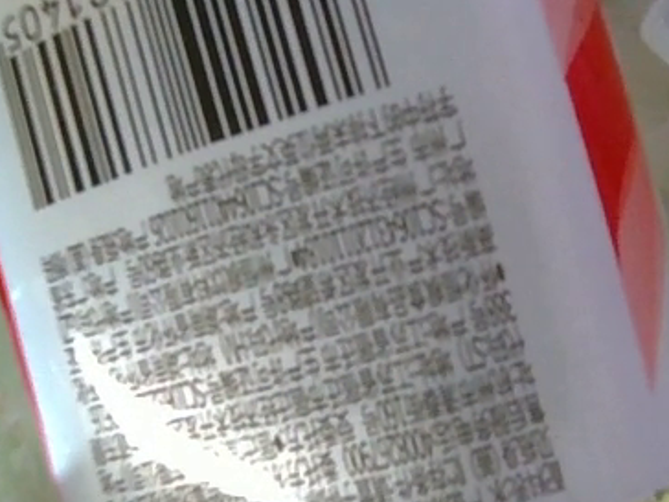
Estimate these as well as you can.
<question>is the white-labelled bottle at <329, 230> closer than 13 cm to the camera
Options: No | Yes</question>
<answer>Yes</answer>
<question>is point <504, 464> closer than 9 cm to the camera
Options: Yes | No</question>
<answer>Yes</answer>
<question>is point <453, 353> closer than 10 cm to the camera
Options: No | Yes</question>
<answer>Yes</answer>
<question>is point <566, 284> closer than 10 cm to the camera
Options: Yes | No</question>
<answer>Yes</answer>
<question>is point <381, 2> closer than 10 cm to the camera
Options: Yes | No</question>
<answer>Yes</answer>
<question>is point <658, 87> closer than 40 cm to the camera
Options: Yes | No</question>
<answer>Yes</answer>
